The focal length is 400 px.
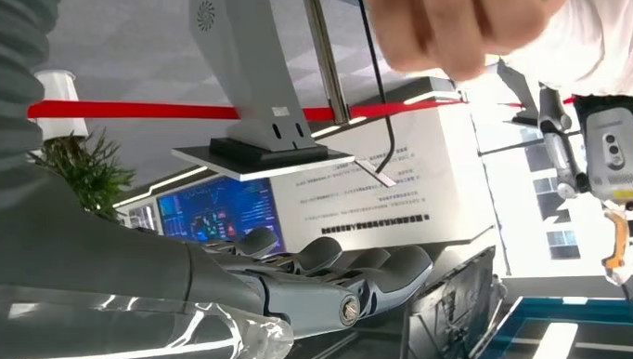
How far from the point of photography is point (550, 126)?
5.892 feet

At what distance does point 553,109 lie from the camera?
179.1cm

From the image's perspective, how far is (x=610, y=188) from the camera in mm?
1542

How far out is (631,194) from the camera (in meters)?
1.466

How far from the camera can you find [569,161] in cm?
178.8
